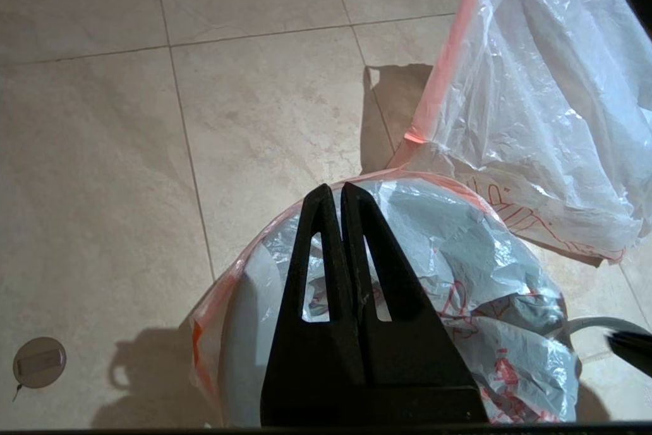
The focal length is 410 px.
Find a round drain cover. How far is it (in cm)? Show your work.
Pixel: (40, 360)
Opposite edges: (13, 362), (65, 362)
Apparent span = 65 - 13 = 52 px
Real span: about 6.1 cm
Depth = focal length * real span / apparent span = 410 * 6.1 / 52 = 48.1 cm
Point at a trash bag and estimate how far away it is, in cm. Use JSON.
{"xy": [540, 127], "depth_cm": 44.3}
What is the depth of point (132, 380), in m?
0.51
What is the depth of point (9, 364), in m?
0.50
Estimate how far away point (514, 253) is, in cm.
31.1
